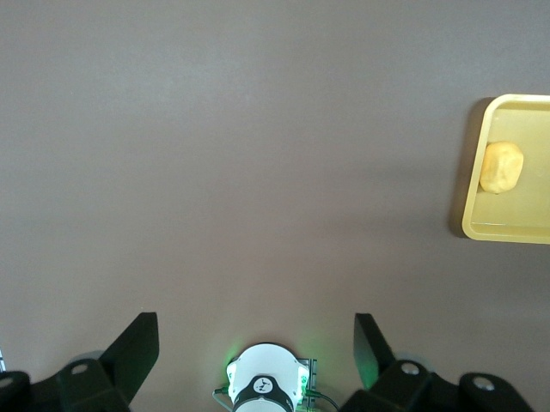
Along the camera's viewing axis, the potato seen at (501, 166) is 56.5 cm out.
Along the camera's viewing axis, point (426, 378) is 10.0 cm out.
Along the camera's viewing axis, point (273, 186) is 64.4 cm out.
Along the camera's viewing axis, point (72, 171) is 66.5 cm out.
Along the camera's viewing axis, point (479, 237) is 62.1 cm out.
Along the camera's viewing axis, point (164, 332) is 74.7 cm out.
